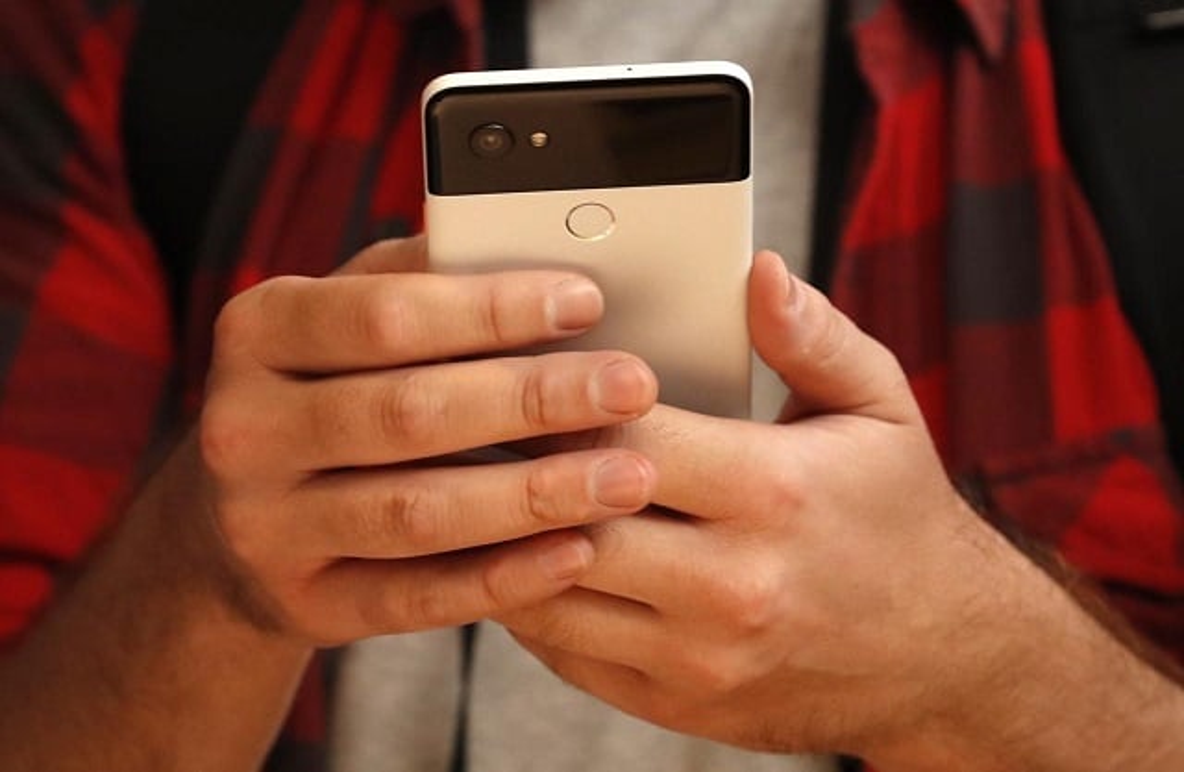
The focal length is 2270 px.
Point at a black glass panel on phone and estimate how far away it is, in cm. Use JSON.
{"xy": [589, 136], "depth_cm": 53.4}
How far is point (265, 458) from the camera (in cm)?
54.7
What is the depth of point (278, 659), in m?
0.628
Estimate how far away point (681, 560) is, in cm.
54.4
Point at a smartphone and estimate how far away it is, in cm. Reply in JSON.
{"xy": [611, 204], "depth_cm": 53.9}
